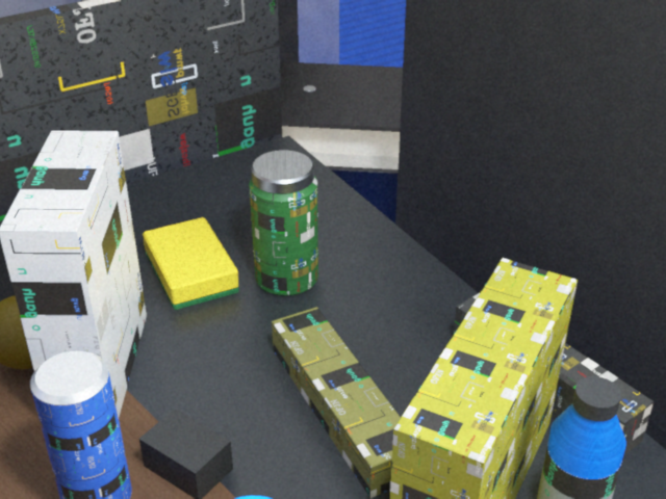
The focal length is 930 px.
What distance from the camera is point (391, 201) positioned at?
1.614m

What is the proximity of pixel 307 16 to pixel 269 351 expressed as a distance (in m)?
2.013

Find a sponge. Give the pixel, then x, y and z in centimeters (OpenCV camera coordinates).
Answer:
(190,263), at (-14.2, 1.4, 93.2)

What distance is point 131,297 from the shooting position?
84.2 centimetres

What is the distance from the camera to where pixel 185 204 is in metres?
1.071

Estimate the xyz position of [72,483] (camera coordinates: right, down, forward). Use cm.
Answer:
(-18.9, 17.0, 67.9)

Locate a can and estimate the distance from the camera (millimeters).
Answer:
(81,426), 646 millimeters

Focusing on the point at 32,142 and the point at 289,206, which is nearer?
the point at 289,206

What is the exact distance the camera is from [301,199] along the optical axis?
2.842 feet

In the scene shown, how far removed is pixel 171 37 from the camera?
1.086m

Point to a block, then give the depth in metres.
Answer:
[186,453], 0.722 metres

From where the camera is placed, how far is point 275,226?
879mm

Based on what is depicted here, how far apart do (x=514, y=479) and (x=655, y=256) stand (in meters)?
0.377

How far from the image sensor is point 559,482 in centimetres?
65.1

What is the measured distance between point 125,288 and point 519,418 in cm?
36.8

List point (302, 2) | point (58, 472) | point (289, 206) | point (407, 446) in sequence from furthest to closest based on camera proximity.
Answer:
point (302, 2) > point (289, 206) > point (58, 472) > point (407, 446)

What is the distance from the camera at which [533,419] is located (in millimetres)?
696

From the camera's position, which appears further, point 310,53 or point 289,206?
point 310,53

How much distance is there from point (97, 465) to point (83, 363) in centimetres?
7.7

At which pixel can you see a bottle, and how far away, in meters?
(585, 445), 0.626 meters

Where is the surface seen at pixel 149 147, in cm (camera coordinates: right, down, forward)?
(-22.5, -12.5, 114.5)
